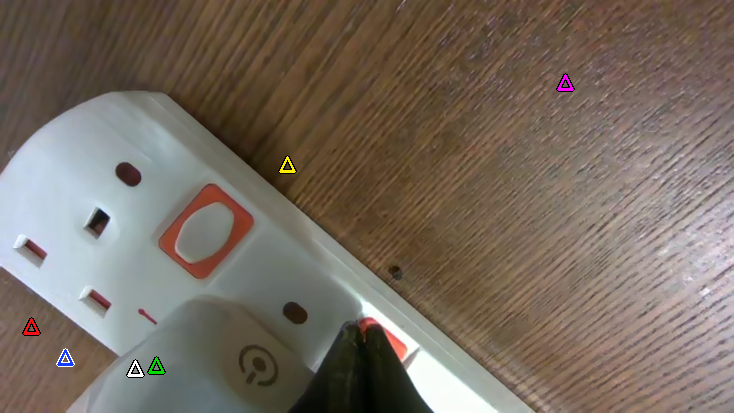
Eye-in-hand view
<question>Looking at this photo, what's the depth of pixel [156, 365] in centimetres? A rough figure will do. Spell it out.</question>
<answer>Seven centimetres.</answer>
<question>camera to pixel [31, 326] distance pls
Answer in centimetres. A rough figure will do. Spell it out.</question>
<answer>Fifteen centimetres.</answer>
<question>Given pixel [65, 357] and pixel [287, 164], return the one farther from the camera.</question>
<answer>Pixel [65, 357].</answer>
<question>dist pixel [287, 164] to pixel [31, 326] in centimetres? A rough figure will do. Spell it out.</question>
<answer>Fourteen centimetres.</answer>
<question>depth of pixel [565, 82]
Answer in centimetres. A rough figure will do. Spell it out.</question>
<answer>Ten centimetres.</answer>
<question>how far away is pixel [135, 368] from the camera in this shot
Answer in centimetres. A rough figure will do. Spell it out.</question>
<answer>Eight centimetres.</answer>
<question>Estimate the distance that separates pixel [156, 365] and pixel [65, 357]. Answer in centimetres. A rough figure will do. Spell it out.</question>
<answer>Twelve centimetres.</answer>
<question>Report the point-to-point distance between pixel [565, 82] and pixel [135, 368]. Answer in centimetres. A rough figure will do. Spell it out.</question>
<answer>Twelve centimetres.</answer>
